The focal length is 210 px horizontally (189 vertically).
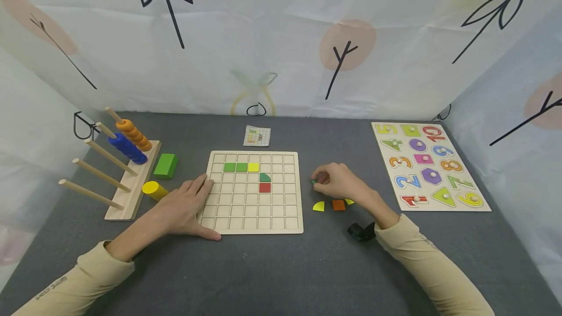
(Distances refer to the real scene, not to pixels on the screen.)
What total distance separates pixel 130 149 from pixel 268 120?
34.6 cm

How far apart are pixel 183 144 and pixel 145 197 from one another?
167 mm

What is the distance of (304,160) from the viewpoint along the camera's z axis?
1.728ft

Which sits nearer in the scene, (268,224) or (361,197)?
(361,197)

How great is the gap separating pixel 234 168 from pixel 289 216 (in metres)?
0.184

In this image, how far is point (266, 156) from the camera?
0.527 m

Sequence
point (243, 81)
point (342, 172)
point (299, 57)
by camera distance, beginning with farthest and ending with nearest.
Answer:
point (243, 81) > point (299, 57) > point (342, 172)

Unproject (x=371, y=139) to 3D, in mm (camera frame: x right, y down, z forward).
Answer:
(256, -59, 588)

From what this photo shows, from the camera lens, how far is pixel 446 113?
65.4 cm

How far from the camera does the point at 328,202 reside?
0.472 meters

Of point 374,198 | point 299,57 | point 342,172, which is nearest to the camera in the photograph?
point 374,198

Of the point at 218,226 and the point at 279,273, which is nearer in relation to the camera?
the point at 279,273

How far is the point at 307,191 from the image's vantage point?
1.577 ft

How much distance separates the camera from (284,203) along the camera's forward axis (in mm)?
461

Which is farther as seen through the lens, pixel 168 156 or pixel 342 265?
pixel 168 156

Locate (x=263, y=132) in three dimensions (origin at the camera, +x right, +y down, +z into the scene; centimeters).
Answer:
(-5.2, -7.8, 57.7)

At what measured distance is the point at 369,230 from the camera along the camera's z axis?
0.384 m

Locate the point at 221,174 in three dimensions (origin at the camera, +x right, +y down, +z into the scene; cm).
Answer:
(-14.7, 4.5, 49.4)

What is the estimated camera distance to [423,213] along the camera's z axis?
472 mm

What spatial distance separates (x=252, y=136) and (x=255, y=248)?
0.311 metres

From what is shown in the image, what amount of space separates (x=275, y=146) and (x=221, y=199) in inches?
8.04

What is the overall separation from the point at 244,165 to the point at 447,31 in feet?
1.746

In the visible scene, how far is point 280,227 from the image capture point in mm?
432
